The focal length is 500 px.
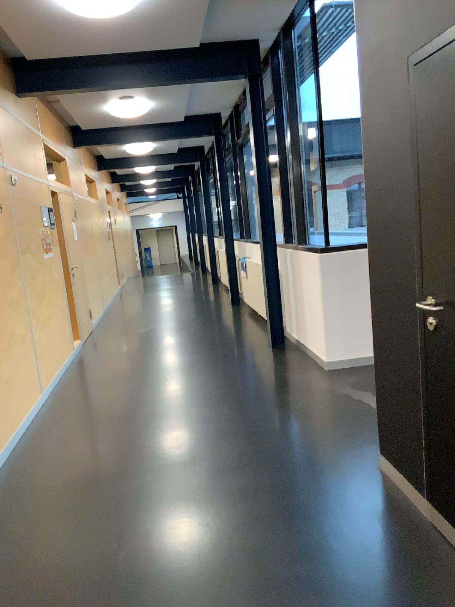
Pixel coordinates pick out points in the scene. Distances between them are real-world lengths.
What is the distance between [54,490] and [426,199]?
8.16 feet

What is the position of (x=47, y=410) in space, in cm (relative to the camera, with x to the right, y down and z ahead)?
(-149, 95, 420)

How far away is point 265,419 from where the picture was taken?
3619 millimetres

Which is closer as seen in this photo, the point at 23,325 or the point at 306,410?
the point at 306,410

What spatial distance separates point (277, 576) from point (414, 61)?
6.83ft

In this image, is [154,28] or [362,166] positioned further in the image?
[154,28]

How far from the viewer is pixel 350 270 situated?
4.41 meters

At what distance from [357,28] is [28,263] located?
3266 millimetres

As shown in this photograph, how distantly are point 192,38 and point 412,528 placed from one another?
4.03m

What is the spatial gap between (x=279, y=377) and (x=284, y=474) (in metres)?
1.77

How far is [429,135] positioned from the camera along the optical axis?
74.5 inches

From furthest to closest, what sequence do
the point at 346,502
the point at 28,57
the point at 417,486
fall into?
the point at 28,57 → the point at 346,502 → the point at 417,486

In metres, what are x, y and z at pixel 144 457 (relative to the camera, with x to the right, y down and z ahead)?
(-0.52, 1.02, 3.19)

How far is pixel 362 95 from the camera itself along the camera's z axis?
2.33 m

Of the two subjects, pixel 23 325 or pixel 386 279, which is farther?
pixel 23 325

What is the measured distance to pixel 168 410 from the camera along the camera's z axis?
3990 millimetres

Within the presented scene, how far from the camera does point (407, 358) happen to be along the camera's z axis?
226 centimetres

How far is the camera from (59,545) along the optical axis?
236cm

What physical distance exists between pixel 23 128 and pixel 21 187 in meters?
0.62

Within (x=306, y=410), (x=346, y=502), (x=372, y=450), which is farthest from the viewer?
(x=306, y=410)

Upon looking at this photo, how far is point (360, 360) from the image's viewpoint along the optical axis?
451cm

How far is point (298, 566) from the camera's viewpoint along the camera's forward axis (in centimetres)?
206

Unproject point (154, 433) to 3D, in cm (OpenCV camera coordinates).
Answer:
(-51, 97, 355)
